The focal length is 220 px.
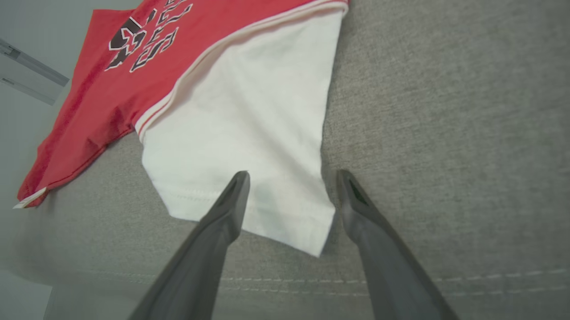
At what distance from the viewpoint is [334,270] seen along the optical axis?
9.8 centimetres

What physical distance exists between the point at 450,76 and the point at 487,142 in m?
0.031

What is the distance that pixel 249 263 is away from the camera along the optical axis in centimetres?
12.1

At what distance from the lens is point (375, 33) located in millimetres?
108

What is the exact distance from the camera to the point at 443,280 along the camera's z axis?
77mm

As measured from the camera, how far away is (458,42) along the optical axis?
88 mm

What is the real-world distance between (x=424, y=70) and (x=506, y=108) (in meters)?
0.034

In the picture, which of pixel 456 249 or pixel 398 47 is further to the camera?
pixel 398 47

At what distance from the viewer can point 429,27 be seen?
0.095m

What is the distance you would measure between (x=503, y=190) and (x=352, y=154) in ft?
0.175

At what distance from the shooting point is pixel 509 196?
0.070 meters

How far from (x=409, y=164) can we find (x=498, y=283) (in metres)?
0.049

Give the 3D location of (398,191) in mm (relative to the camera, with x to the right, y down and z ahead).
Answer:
(46, 14, 88)

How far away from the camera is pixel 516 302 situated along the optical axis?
66 mm

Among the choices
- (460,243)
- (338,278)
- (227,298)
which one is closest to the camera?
(460,243)

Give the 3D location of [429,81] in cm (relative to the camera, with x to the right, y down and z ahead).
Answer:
(6.2, -3.3, 9.1)

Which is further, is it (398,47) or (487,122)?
(398,47)

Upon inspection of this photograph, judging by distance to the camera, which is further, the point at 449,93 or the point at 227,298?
the point at 227,298

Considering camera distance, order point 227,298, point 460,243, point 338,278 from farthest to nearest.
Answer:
point 227,298, point 338,278, point 460,243

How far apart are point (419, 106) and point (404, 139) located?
0.015m

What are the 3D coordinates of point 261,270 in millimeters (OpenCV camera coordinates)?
(-12, 61, 117)

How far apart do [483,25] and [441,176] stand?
0.213 feet

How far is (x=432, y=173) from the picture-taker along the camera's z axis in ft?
0.273
